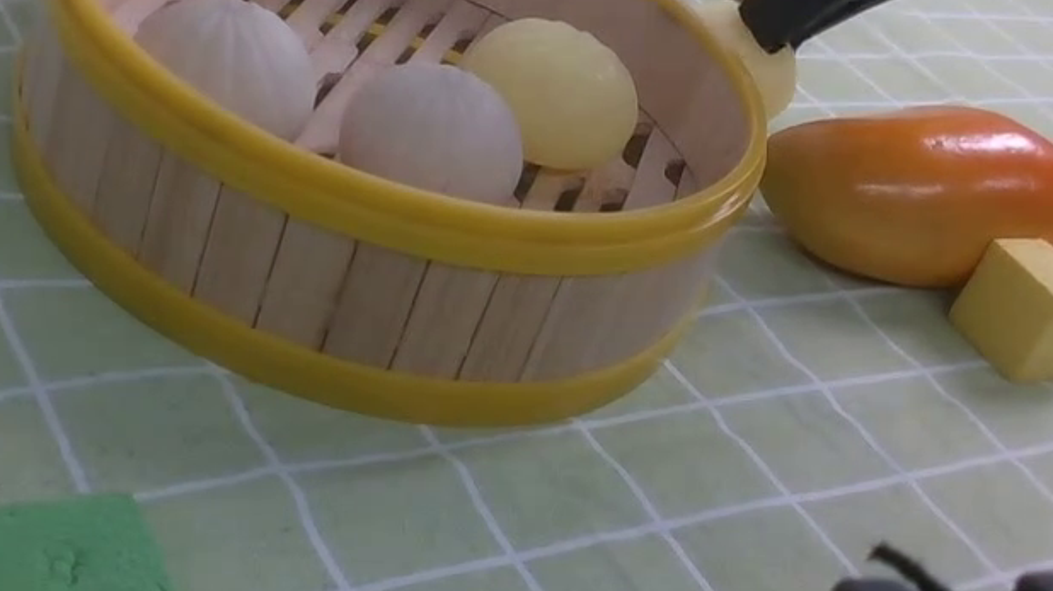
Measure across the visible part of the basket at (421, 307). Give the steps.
Real size ≈ 19.2 cm
Edge pixels: (38, 17), (713, 260)
Apparent size = √((713 - 38)² + (260 - 17)²) = 717 px
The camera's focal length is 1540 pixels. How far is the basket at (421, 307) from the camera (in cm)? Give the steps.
Distance from the camera = focal length · real size / apparent size = 1540 · 19.2 / 717 = 41.2 cm
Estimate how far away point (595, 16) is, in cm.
52.2
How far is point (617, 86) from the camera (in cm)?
46.8
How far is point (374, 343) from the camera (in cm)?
38.7
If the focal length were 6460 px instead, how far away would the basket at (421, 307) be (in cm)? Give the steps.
Distance from the camera = focal length · real size / apparent size = 6460 · 19.2 / 717 = 173.0 cm
